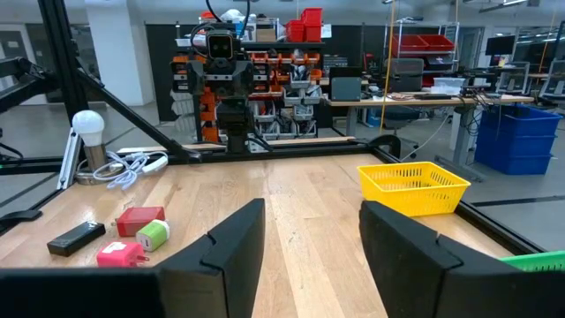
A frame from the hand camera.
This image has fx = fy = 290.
I'm trying to figure out which is closer to the gripper's fingertips, the yellow basket at (428,198) or the green basket at (542,261). Which is it?
The green basket
Seen from the wrist camera, is moving the red plug block at (120,254) toward the yellow basket at (428,198) a move to the right or to the left?
Right
To land on the yellow basket at (428,198), should the red plug block at (120,254) move up or down on screen?
Up
